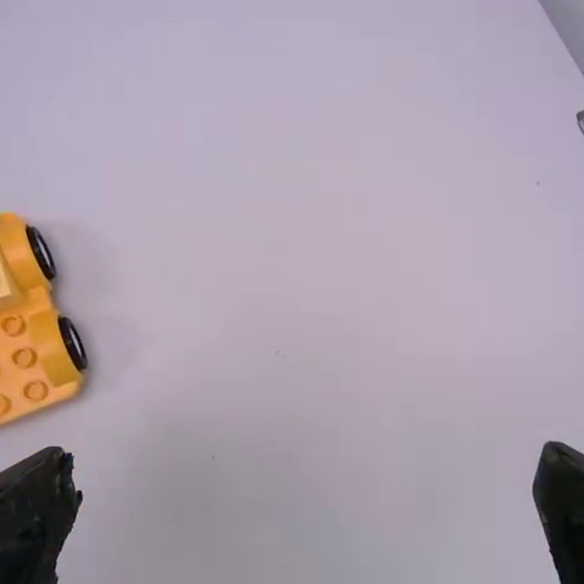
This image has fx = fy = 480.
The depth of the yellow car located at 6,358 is 209 mm.
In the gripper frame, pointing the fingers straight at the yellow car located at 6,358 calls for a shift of 132 mm to the left and 42 mm down.
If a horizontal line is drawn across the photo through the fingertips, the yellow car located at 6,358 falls above it.
